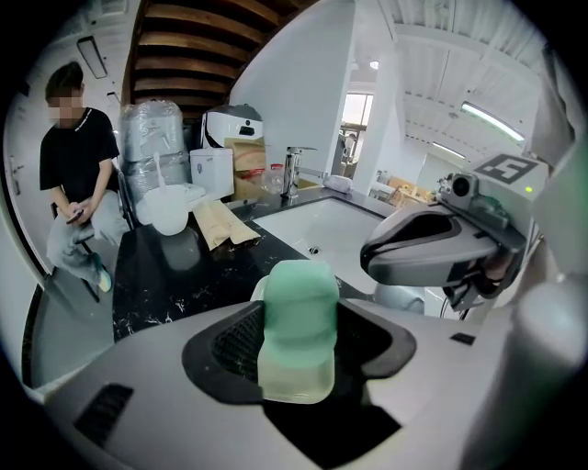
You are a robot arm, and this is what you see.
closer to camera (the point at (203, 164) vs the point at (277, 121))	the point at (203, 164)
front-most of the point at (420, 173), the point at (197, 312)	the point at (197, 312)
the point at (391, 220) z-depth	12.2cm
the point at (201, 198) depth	76.6cm
